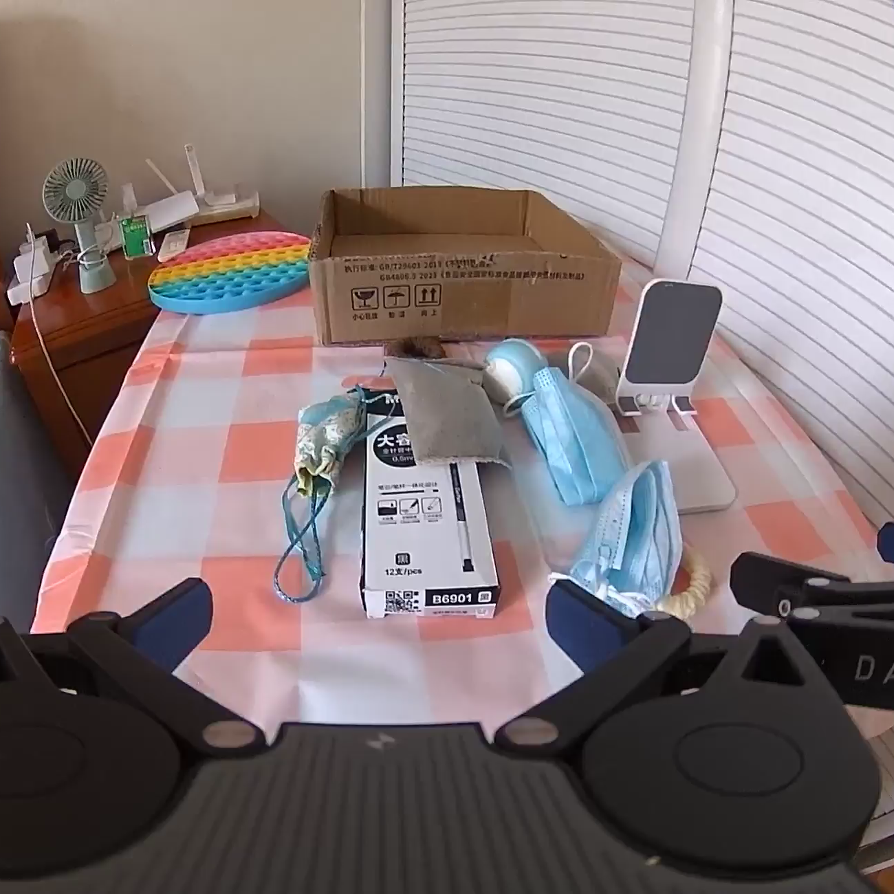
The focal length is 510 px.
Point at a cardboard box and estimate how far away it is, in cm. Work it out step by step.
Position in the image: (426, 529)
Endpoints: (364, 505), (483, 505)
Span in pixels = 483 − 364 = 119 px
Actual span ≈ 6.2 cm
Depth = focal length × actual span ÷ span in pixels = 510 × 6.2 ÷ 119 = 26.6 cm
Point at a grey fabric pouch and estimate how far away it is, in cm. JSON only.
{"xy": [452, 420], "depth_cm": 29.3}
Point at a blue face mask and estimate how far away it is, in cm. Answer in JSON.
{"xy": [628, 560], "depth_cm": 22.3}
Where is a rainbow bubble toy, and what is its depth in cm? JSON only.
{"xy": [238, 271], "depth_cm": 51.0}
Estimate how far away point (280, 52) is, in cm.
79.1
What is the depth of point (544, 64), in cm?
57.6
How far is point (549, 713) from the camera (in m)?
0.06
